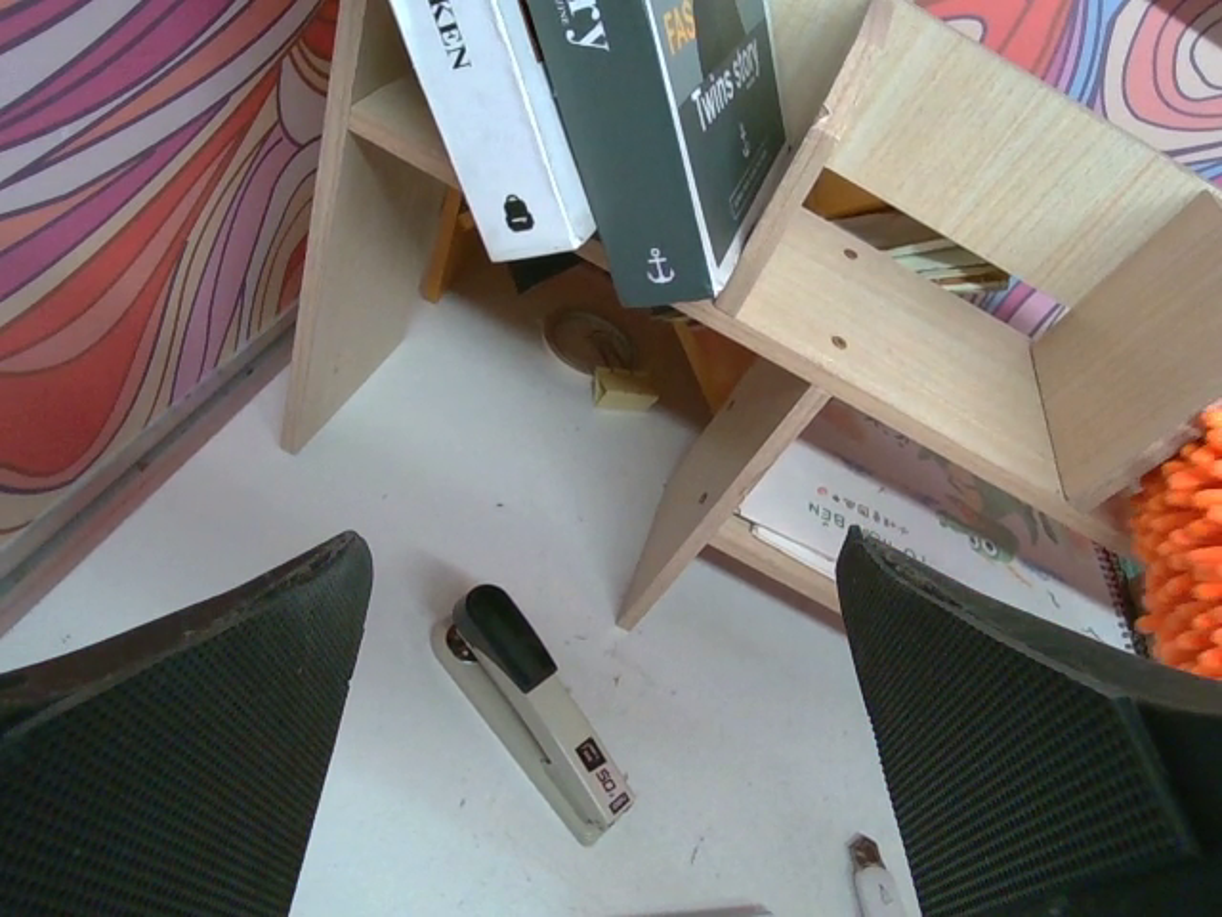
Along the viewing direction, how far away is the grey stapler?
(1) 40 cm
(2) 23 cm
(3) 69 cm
(1) 40 cm

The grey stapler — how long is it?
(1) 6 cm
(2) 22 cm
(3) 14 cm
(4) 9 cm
(3) 14 cm

